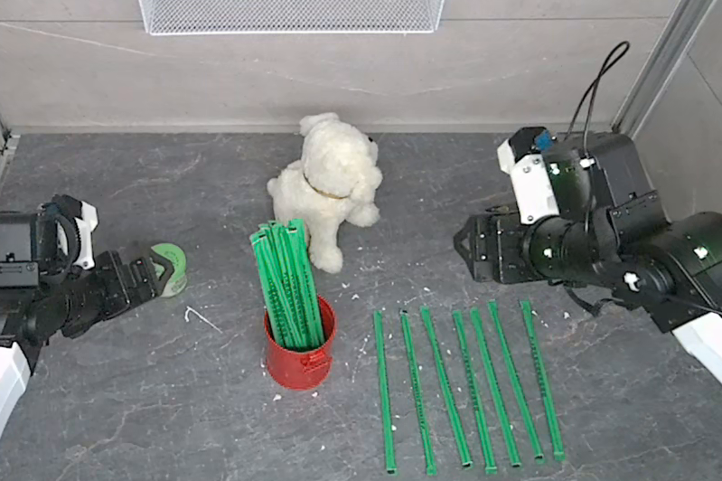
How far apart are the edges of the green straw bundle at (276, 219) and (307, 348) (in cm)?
18.7
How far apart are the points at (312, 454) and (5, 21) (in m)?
0.829
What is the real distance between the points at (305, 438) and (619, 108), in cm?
86.1
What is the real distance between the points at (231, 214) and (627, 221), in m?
0.698
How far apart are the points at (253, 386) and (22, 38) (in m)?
0.696
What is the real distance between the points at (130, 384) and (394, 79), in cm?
68.4
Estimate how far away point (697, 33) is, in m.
1.080
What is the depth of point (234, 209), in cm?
112.2
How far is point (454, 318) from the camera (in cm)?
98.2
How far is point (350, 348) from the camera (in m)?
0.954
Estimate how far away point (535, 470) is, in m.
0.843
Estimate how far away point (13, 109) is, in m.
1.248
